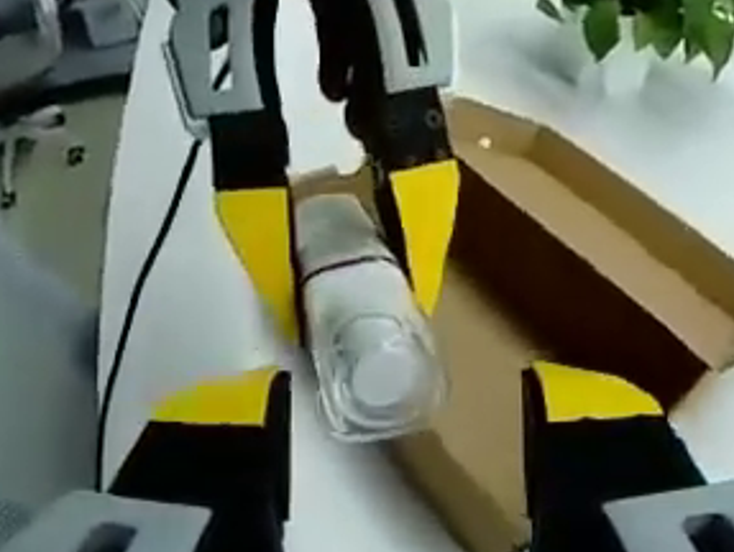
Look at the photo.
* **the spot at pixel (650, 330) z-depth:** 30.5 centimeters.
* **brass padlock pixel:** Not visible.
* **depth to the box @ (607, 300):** 33.0 centimeters.
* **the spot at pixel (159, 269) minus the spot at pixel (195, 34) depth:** 31.6 centimeters.
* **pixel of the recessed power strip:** Not in the image.
